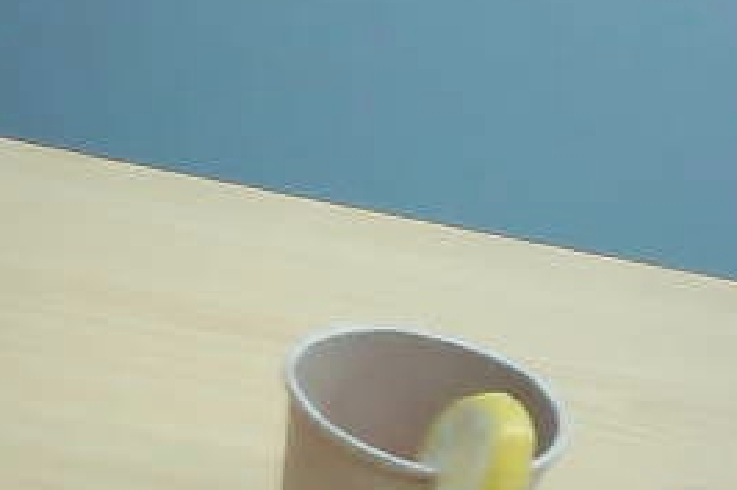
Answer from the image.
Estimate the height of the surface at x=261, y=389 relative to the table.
0.0 cm.
